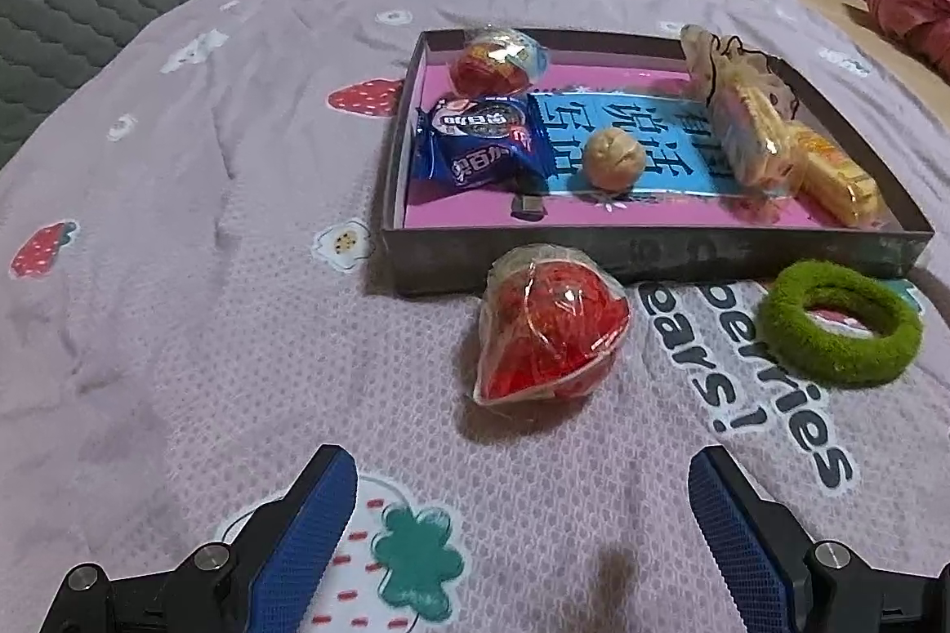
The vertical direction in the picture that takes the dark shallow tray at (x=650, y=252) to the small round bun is up.
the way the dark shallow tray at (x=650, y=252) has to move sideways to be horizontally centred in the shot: left.
